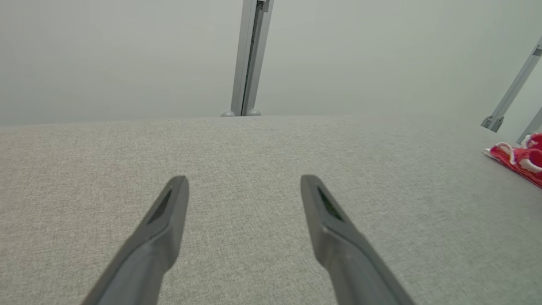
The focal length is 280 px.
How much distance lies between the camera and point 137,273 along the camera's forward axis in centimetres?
6.6

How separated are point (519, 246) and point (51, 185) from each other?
1.293 ft

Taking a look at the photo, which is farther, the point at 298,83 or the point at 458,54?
the point at 458,54

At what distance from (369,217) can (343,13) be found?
0.565 metres

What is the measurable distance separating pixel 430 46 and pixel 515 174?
540 mm

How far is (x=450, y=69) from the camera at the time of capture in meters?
0.873

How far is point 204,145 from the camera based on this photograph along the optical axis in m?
0.303

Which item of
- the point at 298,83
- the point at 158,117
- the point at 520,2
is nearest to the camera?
the point at 158,117

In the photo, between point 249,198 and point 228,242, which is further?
point 249,198

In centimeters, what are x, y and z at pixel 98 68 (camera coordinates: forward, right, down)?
(51.6, -33.1, -16.0)

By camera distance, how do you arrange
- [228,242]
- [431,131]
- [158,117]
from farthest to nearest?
1. [158,117]
2. [431,131]
3. [228,242]

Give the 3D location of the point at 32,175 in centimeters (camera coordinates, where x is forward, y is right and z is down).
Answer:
(21.8, -19.6, 2.0)

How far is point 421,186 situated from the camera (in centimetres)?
30.4

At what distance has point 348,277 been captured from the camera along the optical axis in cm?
7.0

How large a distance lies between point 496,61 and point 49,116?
122.3 cm

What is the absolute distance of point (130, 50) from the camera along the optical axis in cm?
52.3

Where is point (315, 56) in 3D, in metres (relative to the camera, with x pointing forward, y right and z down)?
(0.700, 0.107, -0.234)

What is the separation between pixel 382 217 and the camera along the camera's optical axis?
0.251 metres

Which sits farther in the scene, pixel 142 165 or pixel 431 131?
pixel 431 131

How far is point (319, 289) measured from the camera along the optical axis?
0.181 metres

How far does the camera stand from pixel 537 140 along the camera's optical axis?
0.385m

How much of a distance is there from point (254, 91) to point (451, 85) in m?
0.641

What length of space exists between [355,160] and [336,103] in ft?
1.679
